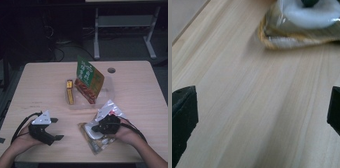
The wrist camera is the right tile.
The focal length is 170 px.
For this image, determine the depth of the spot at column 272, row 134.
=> 143 millimetres
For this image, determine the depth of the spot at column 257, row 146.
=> 137 millimetres
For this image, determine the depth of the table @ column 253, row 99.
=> 158 millimetres
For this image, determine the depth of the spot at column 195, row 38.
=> 191 millimetres
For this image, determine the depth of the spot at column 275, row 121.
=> 149 millimetres
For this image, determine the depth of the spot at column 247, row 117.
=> 149 millimetres
